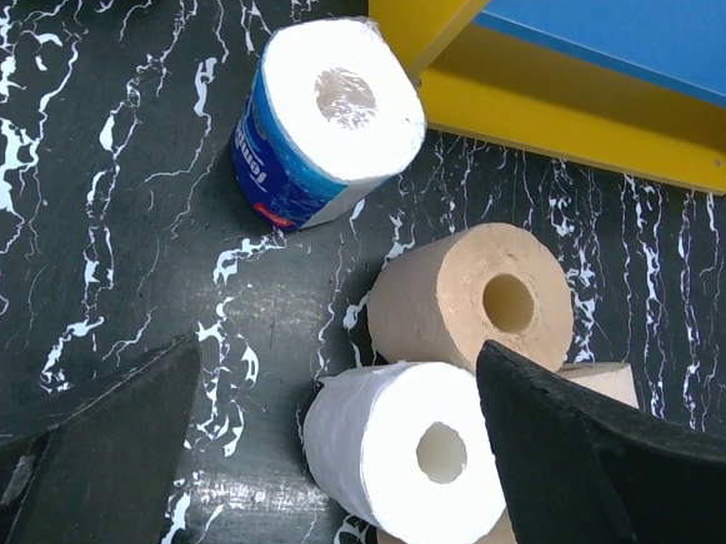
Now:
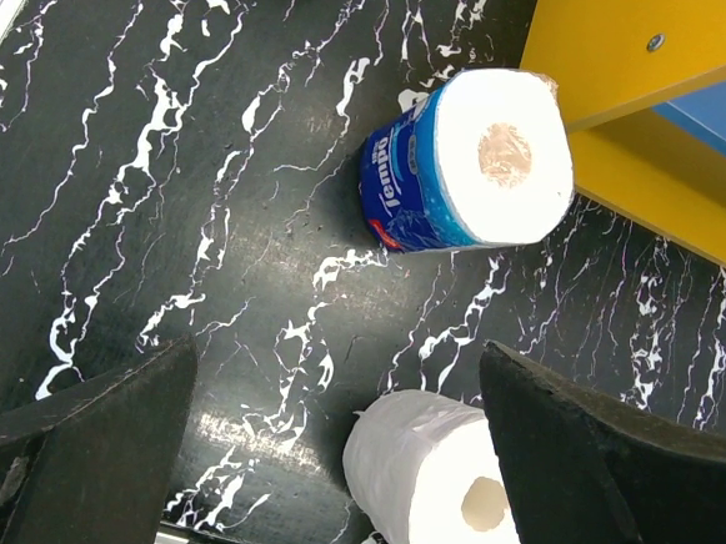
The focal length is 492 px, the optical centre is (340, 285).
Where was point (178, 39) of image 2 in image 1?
[14, 79]
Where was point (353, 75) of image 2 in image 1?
[203, 76]
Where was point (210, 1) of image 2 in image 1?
[39, 38]
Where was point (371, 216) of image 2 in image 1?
[254, 201]
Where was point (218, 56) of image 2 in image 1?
[60, 87]
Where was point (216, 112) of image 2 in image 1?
[72, 139]
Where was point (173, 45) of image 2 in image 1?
[10, 86]
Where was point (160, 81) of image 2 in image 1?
[5, 122]
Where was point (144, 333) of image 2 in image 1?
[46, 370]
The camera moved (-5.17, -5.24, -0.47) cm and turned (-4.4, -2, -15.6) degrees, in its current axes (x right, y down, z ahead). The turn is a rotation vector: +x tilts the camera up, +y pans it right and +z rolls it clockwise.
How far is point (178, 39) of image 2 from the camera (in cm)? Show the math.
Match in image 1: (14, 79)
Lens distortion: small
With the camera's turn undone = (14, 79) rotated by (4.4, 2, 15.6) degrees = (98, -43)
Disparity in y = -43 - 39 = -82 px
Pixels from centre = -43 - 285 = -328 px
Depth = (focal length · move down - pixels from centre · move ahead) / disparity = (492 · (-5.24) - (-328) · (-0.47)) / (-82) = (-2578.08 - 154.16) / (-82) = -2732.24 / (-82) = 33.3 cm
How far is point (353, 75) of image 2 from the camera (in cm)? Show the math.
Match in image 1: (203, 76)
Lens distortion: small
With the camera's turn undone = (203, 76) rotated by (4.4, 2, 15.6) degrees = (284, 4)
Disparity in y = 4 - 75 = -71 px
Pixels from centre = 4 - 285 = -281 px
Depth = (focal length · move down - pixels from centre · move ahead) / disparity = (492 · (-5.24) - (-281) · (-0.47)) / (-71) = (-2578.08 - 132.07) / (-71) = -2710.15 / (-71) = 38.2 cm
